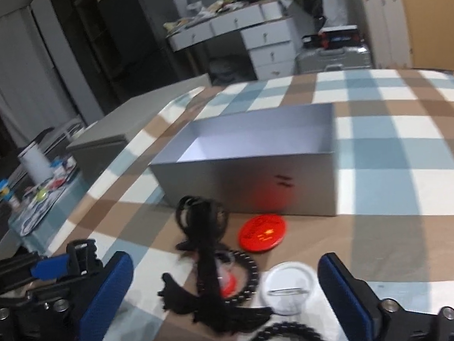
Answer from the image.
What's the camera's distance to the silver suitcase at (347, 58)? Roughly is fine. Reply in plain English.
The silver suitcase at (347, 58) lies at roughly 111 cm from the camera.
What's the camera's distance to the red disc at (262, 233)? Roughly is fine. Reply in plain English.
The red disc at (262, 233) lies at roughly 19 cm from the camera.
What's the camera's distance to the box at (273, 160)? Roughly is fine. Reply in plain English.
The box at (273, 160) lies at roughly 17 cm from the camera.
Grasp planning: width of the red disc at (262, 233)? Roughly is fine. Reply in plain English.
The breadth of the red disc at (262, 233) is about 4 cm.
